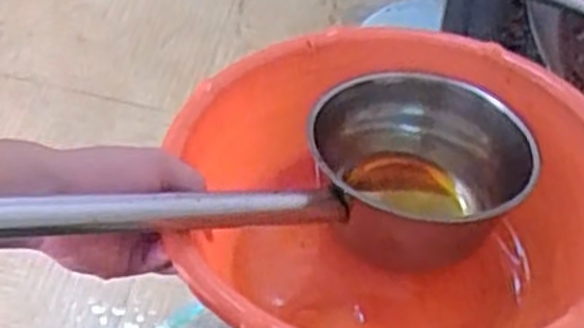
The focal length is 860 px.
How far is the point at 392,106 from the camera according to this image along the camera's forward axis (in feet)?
2.11

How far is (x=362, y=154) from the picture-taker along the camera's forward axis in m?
0.67

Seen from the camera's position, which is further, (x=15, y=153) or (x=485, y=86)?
(x=485, y=86)

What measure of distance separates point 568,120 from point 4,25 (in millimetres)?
1218

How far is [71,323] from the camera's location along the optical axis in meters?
1.46

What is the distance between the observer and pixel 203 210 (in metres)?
0.52

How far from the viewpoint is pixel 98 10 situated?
4.989 feet

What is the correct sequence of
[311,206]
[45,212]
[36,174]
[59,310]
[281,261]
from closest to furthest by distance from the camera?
[45,212]
[36,174]
[311,206]
[281,261]
[59,310]

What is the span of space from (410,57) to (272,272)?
184 millimetres

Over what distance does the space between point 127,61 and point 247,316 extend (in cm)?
116.8

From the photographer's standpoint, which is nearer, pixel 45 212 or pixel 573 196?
pixel 45 212

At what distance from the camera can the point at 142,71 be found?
158.9cm

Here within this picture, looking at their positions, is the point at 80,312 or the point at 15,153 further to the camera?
the point at 80,312

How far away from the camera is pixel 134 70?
1588 millimetres

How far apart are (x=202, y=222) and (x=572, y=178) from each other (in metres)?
0.27

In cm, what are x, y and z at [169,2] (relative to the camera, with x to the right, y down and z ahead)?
(-21.6, -28.7, 150.2)

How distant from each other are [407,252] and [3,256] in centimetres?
103.0

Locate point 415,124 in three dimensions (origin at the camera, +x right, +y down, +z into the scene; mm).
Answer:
(91, -29, 653)

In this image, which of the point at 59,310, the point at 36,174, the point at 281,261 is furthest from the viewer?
the point at 59,310

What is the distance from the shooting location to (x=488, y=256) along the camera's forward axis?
60.8 cm

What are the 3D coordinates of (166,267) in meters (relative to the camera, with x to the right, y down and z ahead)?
(-0.078, 0.065, 0.533)

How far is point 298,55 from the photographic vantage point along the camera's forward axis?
2.041 feet

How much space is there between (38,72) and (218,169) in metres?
1.10
